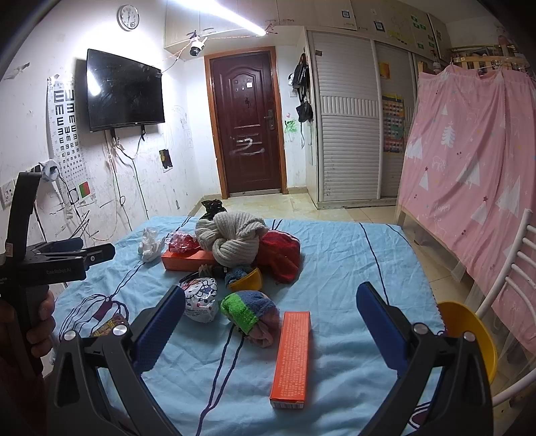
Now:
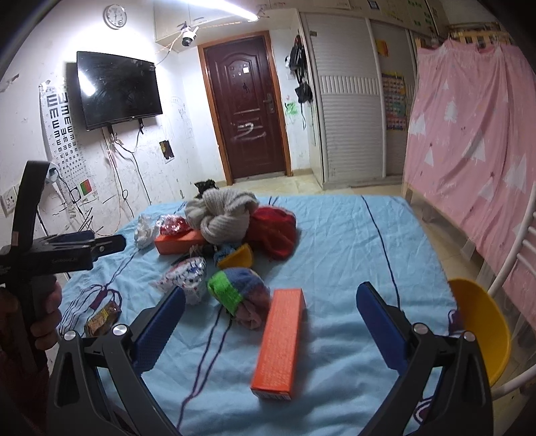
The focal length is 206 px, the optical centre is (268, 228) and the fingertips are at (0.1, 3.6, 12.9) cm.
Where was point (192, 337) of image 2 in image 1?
[205, 353]
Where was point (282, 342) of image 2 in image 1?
[295, 358]
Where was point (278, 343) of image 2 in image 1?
[292, 360]
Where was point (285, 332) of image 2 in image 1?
[298, 350]
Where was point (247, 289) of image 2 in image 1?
[262, 312]
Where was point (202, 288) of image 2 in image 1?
[215, 308]
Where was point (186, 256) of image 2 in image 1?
[194, 274]
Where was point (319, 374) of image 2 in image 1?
[325, 386]
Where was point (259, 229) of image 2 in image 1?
[267, 254]
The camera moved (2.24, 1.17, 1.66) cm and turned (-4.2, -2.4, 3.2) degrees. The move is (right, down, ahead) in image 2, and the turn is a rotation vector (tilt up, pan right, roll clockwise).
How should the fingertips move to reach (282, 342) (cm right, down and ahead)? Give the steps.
In image 1: (295, 358)
Lens distortion: too large to triangulate
Depth ≈ 12.2 cm
Right of the camera ≈ 0.9 cm
Down from the camera ≈ 7.5 cm
From the fingertips = (right, down, depth) − fingertips = (0.9, 7.5, 12.2) − (0.1, 3.6, 12.9) = (0.8, 3.9, -0.7) cm
Would the fingertips close on that exact spot? no
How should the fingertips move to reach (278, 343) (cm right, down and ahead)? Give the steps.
In image 1: (292, 360)
Lens distortion: too large to triangulate
Depth ≈ 12.1 cm
Right of the camera ≈ 0.7 cm
Down from the camera ≈ 7.6 cm
From the fingertips = (right, down, depth) − fingertips = (0.7, 7.6, 12.1) − (0.1, 3.6, 12.9) = (0.6, 4.0, -0.8) cm
Would the fingertips close on that exact spot? no
